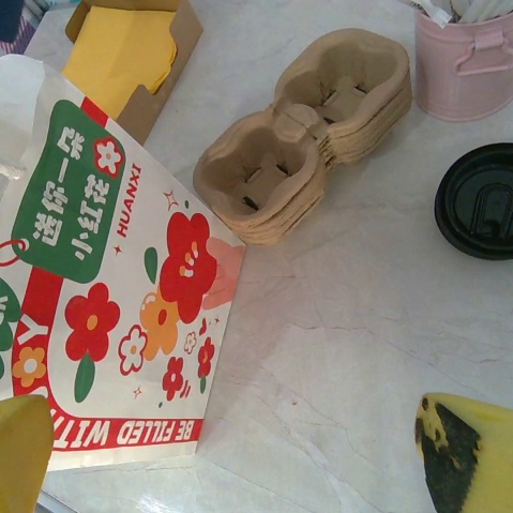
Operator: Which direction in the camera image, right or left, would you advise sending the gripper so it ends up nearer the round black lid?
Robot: Right
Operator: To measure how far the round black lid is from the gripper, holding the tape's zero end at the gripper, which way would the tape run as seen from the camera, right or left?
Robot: Right
